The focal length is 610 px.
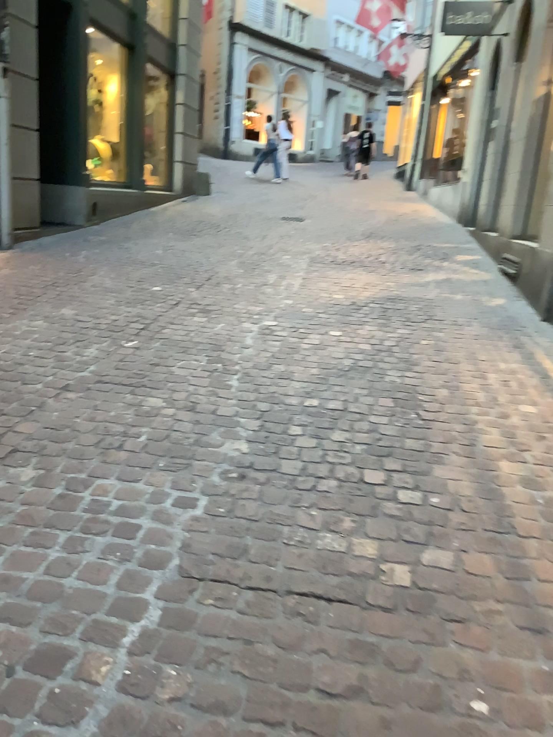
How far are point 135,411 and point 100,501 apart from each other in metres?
0.72

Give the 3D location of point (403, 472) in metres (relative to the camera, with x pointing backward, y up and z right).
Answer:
(-2.35, -0.43, 0.49)

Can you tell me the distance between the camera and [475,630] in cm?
158

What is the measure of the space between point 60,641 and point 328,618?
0.66 metres

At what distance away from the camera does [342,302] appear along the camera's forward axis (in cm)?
477

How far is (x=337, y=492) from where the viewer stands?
86.3 inches

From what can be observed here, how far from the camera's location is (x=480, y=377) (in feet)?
11.0

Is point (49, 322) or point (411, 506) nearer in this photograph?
point (411, 506)

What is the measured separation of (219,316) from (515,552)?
275 cm

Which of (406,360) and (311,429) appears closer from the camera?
(311,429)

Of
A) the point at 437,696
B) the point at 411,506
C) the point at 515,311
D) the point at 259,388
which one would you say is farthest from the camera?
the point at 515,311

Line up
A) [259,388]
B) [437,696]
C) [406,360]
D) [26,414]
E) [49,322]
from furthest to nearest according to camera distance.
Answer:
[49,322]
[406,360]
[259,388]
[26,414]
[437,696]

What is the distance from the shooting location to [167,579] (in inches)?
67.2

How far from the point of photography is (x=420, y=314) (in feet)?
15.0

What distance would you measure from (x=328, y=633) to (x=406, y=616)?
224mm

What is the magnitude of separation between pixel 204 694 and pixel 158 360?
7.23 feet

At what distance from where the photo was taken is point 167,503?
206 cm

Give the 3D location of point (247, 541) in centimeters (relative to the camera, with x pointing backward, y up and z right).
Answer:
(-189, -56, -9)

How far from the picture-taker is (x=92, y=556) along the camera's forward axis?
1.78m

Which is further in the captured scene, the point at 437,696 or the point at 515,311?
the point at 515,311

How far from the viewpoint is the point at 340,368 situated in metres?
3.41

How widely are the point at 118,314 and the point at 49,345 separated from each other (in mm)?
743

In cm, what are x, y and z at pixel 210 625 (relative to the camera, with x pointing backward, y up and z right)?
(-155, -67, -17)
